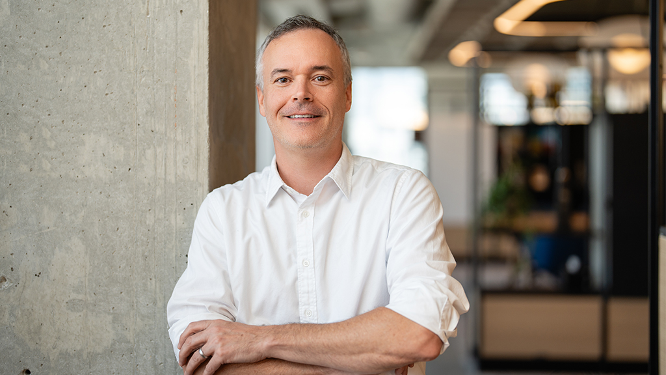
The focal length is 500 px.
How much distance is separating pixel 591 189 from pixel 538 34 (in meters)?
2.65

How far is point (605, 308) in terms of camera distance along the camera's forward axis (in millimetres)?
3873

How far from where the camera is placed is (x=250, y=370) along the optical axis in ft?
4.08

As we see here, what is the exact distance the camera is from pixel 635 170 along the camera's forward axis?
3832 millimetres

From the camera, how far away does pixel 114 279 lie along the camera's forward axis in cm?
160

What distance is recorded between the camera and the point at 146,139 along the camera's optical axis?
159 centimetres

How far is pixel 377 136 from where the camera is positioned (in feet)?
31.5

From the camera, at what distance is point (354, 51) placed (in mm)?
9125

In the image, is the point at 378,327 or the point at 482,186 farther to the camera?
the point at 482,186

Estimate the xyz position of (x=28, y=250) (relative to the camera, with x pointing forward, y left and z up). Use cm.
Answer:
(160, 96, -20)

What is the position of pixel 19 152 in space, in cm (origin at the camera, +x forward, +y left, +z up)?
(160, 99, 11)

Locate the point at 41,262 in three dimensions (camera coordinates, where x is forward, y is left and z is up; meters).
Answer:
(1.60, 0.93, -0.24)

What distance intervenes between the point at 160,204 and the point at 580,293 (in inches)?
138

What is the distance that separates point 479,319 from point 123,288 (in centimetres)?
309

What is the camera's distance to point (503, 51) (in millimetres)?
3791

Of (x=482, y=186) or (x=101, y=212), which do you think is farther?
(x=482, y=186)

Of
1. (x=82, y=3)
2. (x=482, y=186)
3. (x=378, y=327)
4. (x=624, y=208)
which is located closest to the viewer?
(x=378, y=327)

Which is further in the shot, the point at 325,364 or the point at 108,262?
the point at 108,262

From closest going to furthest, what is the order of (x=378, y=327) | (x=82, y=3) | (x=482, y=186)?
1. (x=378, y=327)
2. (x=82, y=3)
3. (x=482, y=186)

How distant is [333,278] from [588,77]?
11.5 ft

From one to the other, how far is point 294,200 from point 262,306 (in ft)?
1.02

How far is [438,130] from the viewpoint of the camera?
9.18 meters

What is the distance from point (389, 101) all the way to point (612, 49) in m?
5.71
